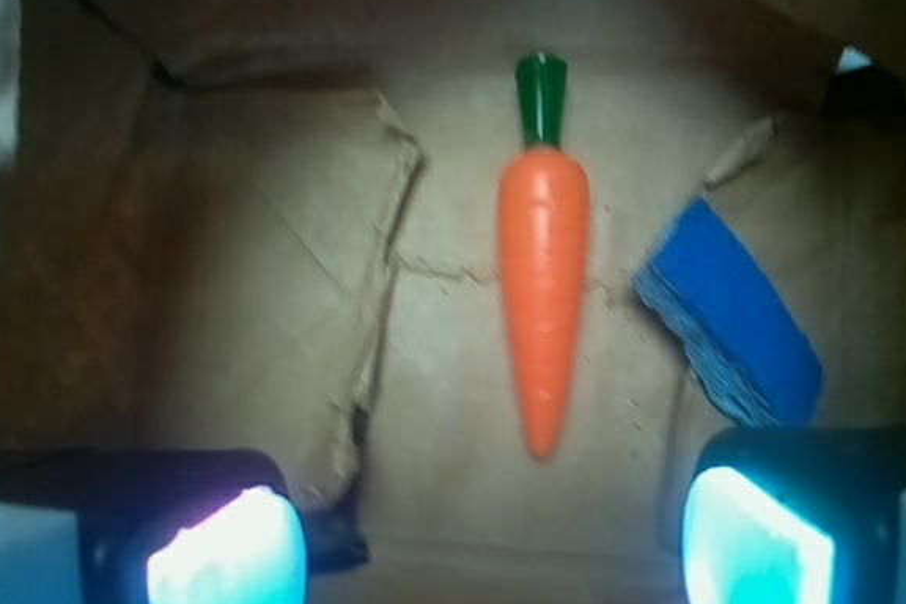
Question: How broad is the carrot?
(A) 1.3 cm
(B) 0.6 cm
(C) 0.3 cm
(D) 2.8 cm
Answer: D

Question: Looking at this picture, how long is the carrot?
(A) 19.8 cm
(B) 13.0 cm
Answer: B

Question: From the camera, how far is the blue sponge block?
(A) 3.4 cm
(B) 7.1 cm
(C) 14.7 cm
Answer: C

